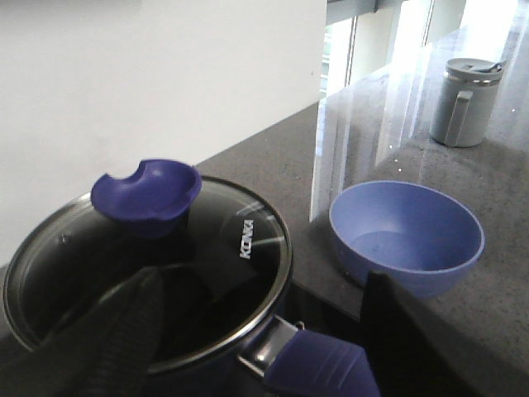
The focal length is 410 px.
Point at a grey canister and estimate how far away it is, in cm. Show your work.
Location: (471, 83)
Edge pixels: (455, 146), (476, 59)
Apparent size = √((476 − 455)² + (146 − 59)²) = 89 px
Actual size ≈ 14.3 cm
Depth = focal length × actual size ÷ apparent size = 410 × 14.3 ÷ 89 = 65.9 cm
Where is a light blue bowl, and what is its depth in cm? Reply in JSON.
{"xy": [407, 231], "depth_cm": 47.8}
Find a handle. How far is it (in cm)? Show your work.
Location: (464, 98)
Edge pixels: (449, 146), (465, 91)
Apparent size = √((465 − 449)² + (146 − 91)²) = 57 px
Actual size ≈ 9.5 cm
Depth = focal length × actual size ÷ apparent size = 410 × 9.5 ÷ 57 = 68.3 cm
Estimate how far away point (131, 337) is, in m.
0.088
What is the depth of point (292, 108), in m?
0.788
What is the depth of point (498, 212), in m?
0.531
